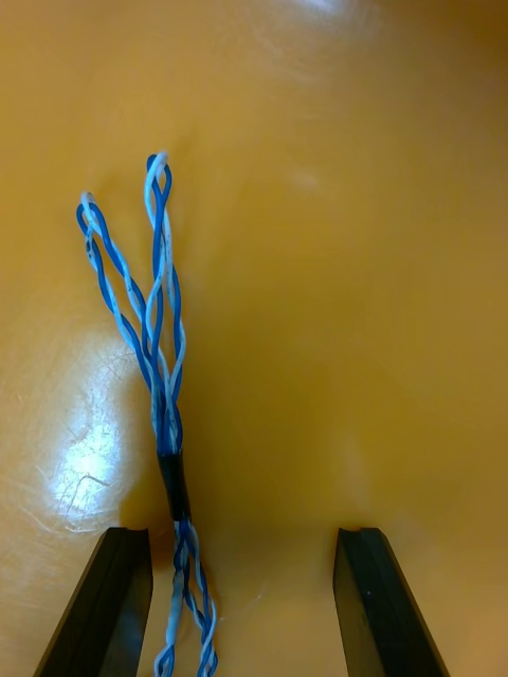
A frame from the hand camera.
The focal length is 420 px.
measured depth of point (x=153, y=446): 96 millimetres
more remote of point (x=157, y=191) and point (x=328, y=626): point (x=328, y=626)
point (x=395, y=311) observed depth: 85 millimetres
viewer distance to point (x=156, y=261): 85 millimetres
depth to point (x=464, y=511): 96 millimetres
